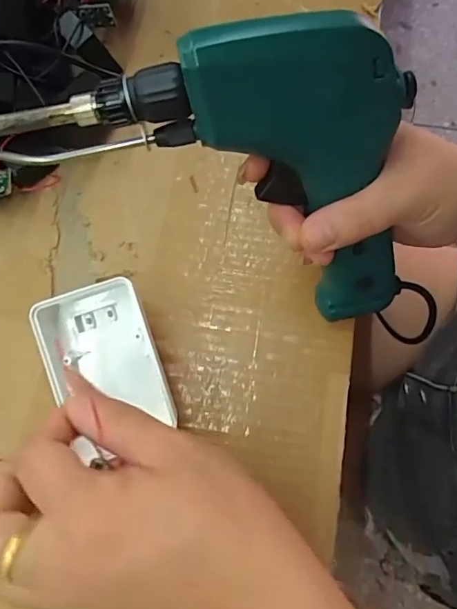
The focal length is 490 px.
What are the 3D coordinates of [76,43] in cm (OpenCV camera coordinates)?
(-10.2, -17.9, 32.1)

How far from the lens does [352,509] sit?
48.5 centimetres

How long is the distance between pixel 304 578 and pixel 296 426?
0.103m

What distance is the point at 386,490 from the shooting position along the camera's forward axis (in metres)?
0.466

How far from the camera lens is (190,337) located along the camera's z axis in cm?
30.8

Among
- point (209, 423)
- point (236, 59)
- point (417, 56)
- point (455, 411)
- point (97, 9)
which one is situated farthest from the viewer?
point (417, 56)

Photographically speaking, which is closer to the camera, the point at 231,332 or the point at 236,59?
the point at 236,59

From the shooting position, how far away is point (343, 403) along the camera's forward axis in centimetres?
28.8

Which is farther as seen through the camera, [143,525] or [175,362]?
[175,362]

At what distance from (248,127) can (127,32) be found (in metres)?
0.256

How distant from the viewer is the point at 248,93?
0.605 feet

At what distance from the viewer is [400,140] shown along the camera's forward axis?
0.221 meters

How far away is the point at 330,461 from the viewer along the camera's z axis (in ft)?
0.932

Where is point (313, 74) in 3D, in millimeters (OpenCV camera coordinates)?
(34, -91, 179)

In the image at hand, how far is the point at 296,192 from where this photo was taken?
227 mm

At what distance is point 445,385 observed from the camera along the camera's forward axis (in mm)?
389

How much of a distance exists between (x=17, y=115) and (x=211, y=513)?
171 mm

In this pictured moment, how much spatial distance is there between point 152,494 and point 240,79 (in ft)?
0.520

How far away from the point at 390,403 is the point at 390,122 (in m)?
0.334

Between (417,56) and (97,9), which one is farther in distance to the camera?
(417,56)

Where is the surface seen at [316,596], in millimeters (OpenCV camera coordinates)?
(33, 102, 189)

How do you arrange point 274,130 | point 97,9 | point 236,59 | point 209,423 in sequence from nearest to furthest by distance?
point 236,59 → point 274,130 → point 209,423 → point 97,9

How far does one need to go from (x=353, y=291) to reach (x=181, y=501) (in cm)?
13.8
